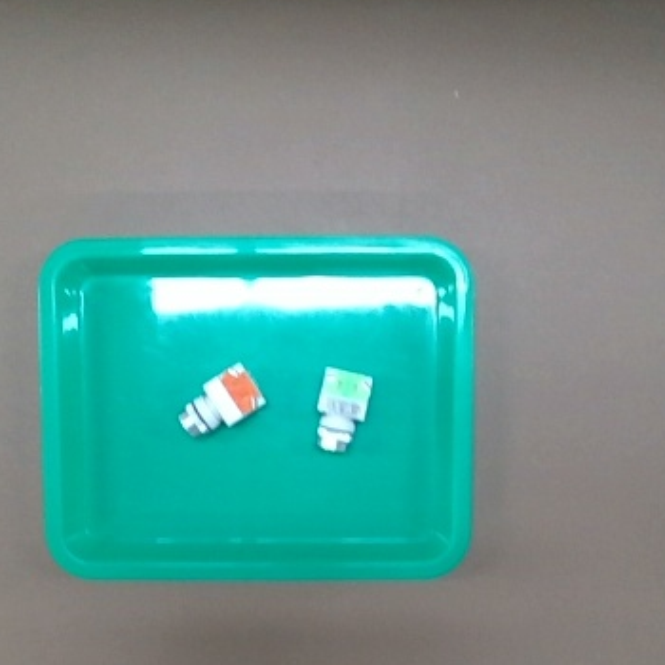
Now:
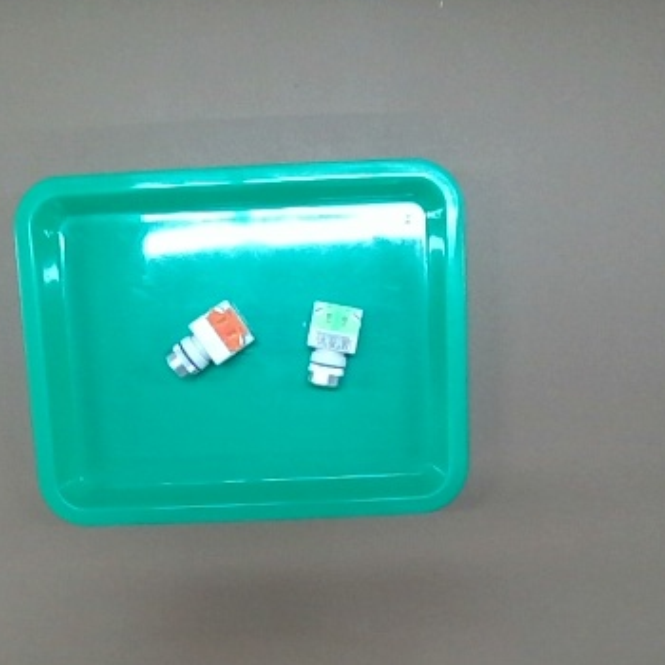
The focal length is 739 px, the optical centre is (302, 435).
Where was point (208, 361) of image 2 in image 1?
[219, 422]
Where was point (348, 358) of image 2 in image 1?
[357, 424]
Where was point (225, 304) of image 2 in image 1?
[238, 367]
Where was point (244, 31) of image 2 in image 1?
[268, 110]
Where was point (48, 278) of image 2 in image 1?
[68, 335]
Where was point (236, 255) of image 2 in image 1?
[251, 319]
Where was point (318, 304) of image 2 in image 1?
[329, 371]
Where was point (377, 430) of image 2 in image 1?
[382, 495]
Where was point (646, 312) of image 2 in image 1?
[647, 391]
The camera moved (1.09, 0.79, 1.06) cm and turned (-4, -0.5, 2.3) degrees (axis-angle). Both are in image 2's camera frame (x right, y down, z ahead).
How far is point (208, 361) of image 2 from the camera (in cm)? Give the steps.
In image 1: (219, 422)
Lens distortion: small
Corrected for the turn = (219, 422) rotated by (4, 0.5, -2.3) degrees = (224, 374)
Disparity in x = 224 - 208 = 16 px
Pixels from centre = 224 - 302 = -78 px
Depth = (focal length * move right - pixels from centre * move ahead) / disparity = (739 * 1.09 - (-78) * 1.06) / 16 = (805.51 - (-82.68)) / 16 = 888.19 / 16 = 55.5 cm
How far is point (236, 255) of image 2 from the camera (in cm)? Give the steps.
In image 1: (251, 319)
Lens distortion: small
Corrected for the turn = (251, 319) rotated by (4, 0.5, -2.3) degrees = (251, 268)
Disparity in x = 251 - 236 = 15 px
Pixels from centre = 251 - 302 = -51 px
Depth = (focal length * move right - pixels from centre * move ahead) / disparity = (739 * 1.09 - (-51) * 1.06) / 15 = (805.51 - (-54.06)) / 15 = 859.57 / 15 = 57.3 cm
